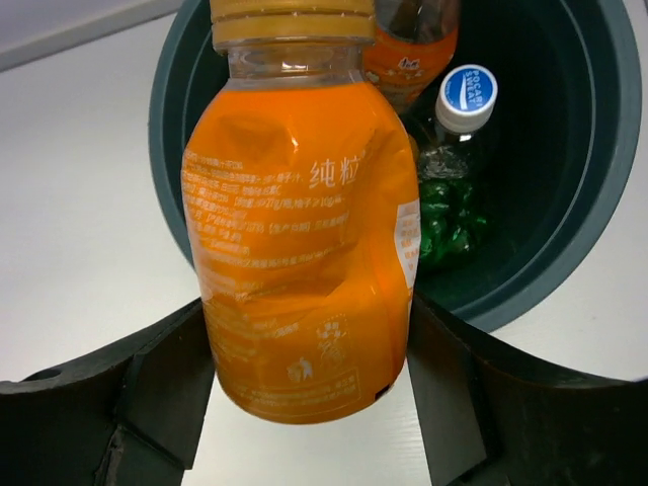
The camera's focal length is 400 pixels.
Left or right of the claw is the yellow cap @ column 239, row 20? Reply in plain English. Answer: The yellow cap @ column 239, row 20 is positioned to the gripper's left.
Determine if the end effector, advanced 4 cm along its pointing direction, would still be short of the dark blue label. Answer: yep
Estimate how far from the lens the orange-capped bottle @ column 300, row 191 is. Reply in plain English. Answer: The distance between the lens and the orange-capped bottle @ column 300, row 191 is 9.5 cm.
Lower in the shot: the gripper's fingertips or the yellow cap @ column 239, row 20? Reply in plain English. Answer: In the shot, the gripper's fingertips appear lower than the yellow cap @ column 239, row 20.
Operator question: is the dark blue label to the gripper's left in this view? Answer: nope
